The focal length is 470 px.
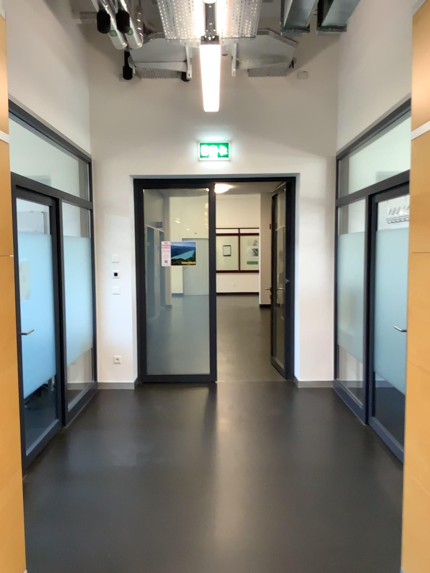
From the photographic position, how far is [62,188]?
4246 mm

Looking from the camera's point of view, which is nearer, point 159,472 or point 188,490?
point 188,490

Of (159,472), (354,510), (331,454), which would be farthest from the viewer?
(331,454)

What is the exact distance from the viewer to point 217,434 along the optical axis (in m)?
4.06

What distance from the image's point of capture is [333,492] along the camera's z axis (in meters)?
3.09

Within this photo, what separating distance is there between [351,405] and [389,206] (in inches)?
78.3

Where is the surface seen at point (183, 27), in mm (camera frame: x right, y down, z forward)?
(-240, -1999, 3742)

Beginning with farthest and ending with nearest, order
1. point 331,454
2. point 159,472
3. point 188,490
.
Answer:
point 331,454 → point 159,472 → point 188,490

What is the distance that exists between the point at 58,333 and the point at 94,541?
1972mm

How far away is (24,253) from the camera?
12.3 feet

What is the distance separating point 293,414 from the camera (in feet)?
14.8

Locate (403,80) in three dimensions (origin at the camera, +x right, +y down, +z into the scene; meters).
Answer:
(1.35, -1.43, 3.39)

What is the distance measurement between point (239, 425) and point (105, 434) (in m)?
1.18

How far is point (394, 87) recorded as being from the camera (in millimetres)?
3545

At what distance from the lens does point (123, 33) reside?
3.88 metres

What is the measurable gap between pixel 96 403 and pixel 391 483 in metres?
3.00

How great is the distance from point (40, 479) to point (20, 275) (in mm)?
1485

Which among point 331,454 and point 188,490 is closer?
point 188,490

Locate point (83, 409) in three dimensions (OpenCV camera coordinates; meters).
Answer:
(-1.31, 1.29, 4.73)

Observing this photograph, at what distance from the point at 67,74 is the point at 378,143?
9.64 feet

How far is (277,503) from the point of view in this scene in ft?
9.73

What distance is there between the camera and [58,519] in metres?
2.84
